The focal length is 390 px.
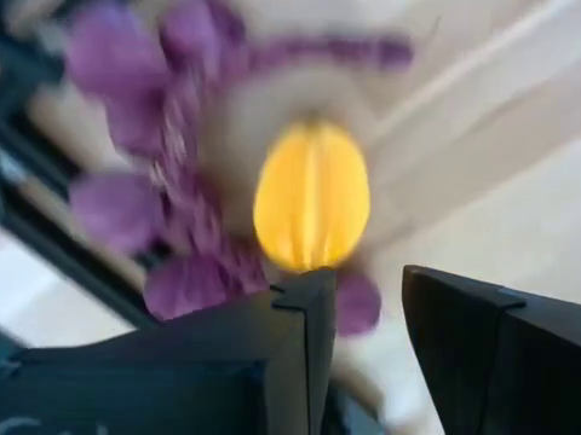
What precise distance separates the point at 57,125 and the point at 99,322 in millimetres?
173

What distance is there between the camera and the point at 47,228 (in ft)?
0.97

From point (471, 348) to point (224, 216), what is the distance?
239mm

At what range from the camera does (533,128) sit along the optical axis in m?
0.24

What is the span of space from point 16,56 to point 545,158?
1.094ft

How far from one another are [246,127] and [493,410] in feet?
0.74

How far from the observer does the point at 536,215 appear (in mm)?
273

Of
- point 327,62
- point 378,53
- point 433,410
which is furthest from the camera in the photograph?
point 433,410

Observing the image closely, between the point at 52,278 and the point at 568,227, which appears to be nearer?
the point at 568,227

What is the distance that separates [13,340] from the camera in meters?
0.37

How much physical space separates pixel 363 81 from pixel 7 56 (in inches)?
8.05

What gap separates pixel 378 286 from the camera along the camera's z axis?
0.31 m

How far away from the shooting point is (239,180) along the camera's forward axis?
27.8 centimetres

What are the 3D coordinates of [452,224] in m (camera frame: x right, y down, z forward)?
(0.121, 0.005, 0.282)

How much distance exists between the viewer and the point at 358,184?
0.24 meters

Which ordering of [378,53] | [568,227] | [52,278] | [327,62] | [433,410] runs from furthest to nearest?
[433,410]
[52,278]
[568,227]
[327,62]
[378,53]

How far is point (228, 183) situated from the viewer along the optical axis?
27.9 centimetres

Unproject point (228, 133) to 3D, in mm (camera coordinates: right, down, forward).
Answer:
(-40, -55, 263)

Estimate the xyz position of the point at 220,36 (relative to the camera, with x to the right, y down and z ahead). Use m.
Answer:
(-0.033, -0.088, 0.195)

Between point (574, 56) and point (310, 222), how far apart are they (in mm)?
192

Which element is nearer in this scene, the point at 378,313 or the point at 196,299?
the point at 196,299

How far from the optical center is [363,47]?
0.19 metres

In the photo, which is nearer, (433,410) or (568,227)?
(568,227)
